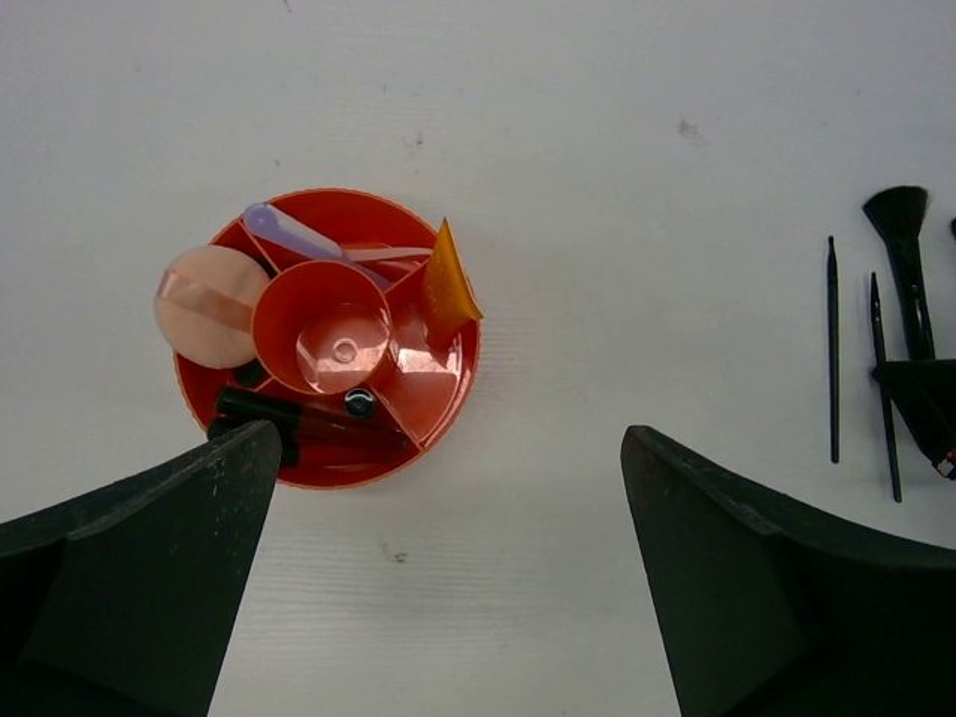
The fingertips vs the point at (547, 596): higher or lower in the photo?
The fingertips are higher in the photo.
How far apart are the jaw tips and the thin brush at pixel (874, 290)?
Estimated at 15.8 inches.
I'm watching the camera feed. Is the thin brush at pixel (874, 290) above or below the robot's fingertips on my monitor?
In the image, the thin brush at pixel (874, 290) is above the robot's fingertips.
